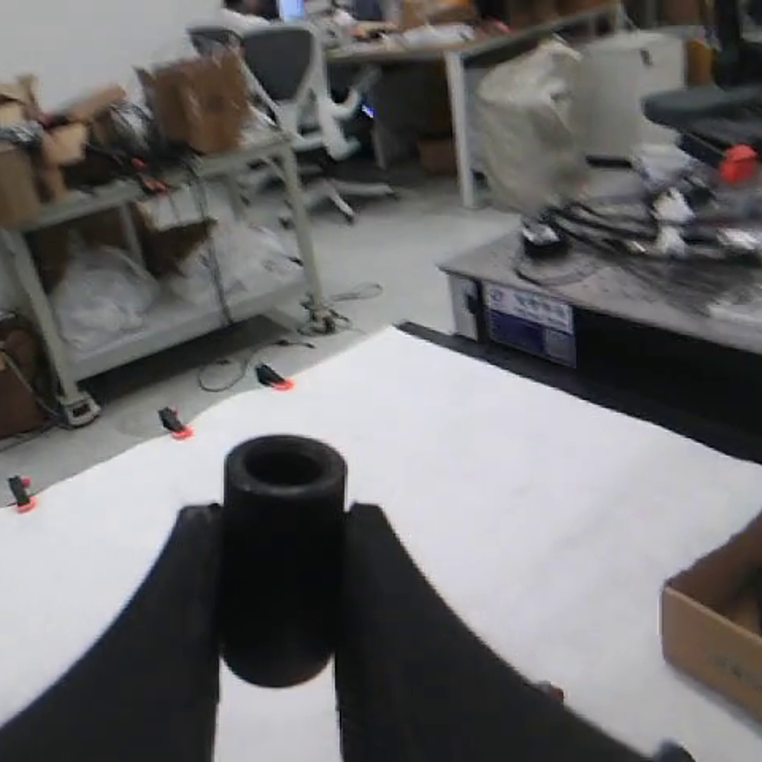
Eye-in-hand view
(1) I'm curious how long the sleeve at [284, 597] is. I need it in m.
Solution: ~0.037 m
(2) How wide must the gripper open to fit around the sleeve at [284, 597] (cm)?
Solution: ~1.8 cm
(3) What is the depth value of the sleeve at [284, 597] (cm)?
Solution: ~10.9 cm
